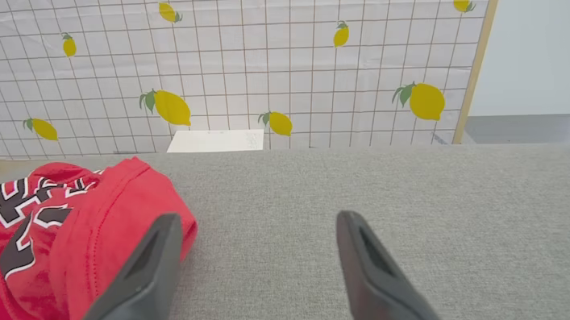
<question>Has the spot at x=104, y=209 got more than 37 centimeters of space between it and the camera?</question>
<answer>No.</answer>
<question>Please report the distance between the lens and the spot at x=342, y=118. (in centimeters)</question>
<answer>Somewhere near 95 centimeters.</answer>
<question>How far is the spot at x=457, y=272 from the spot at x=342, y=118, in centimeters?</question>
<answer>70 centimeters</answer>
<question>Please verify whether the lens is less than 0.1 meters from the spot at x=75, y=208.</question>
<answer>No.</answer>
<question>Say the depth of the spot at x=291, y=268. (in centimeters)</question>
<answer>That's 28 centimeters.</answer>
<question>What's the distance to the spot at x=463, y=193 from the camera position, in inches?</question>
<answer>Somewhere near 14 inches.</answer>
